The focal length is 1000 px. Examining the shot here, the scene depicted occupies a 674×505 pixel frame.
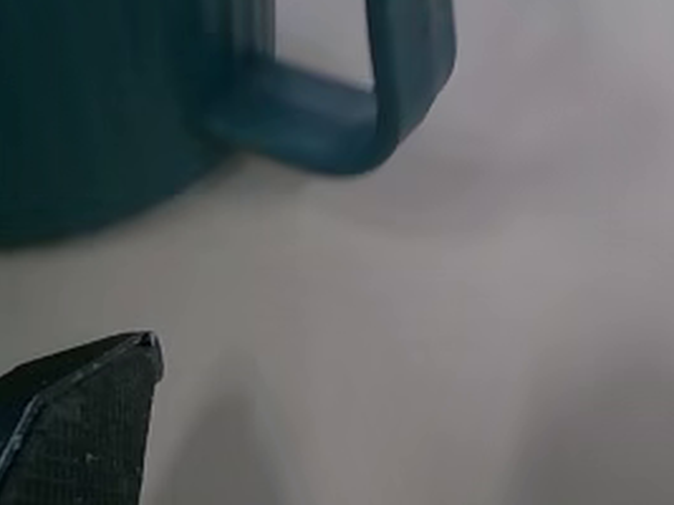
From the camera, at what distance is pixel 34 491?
7.0cm

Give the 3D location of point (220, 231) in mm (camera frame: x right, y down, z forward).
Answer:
(-16, -3, 141)

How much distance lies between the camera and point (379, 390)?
12.3 cm

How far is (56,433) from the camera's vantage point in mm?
75

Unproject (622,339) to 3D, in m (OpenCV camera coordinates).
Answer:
(0.037, 0.011, 0.127)

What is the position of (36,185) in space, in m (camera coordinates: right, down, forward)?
(-0.037, -0.008, 0.128)

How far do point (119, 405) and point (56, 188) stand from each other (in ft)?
0.161

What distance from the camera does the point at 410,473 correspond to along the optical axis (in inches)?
4.53

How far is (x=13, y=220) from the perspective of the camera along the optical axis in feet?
0.433

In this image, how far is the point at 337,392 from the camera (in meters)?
0.122

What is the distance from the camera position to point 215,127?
0.135 m

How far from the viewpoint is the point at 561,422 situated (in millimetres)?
119

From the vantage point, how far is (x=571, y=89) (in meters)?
0.159

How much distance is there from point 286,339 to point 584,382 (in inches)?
1.50
